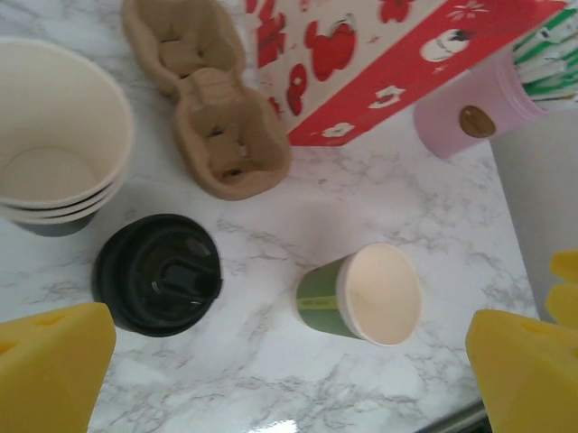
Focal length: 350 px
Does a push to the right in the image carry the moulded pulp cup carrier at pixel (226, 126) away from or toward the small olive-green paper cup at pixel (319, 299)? toward
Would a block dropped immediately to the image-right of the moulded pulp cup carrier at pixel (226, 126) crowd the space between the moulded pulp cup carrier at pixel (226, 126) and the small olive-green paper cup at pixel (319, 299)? yes
